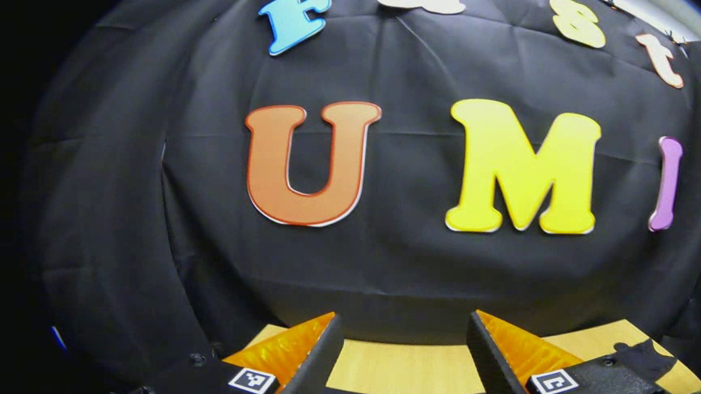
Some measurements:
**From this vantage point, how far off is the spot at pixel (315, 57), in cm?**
Roughly 56.0 cm.

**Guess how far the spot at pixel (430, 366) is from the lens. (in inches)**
Depth: 18.3 in.

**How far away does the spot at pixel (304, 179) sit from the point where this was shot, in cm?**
Maybe 54.0 cm.

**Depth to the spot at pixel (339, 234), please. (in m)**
Depth: 0.519 m.

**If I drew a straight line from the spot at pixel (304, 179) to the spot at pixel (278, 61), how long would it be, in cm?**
About 38.8 cm, straight-line.

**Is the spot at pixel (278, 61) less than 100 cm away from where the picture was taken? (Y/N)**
Y

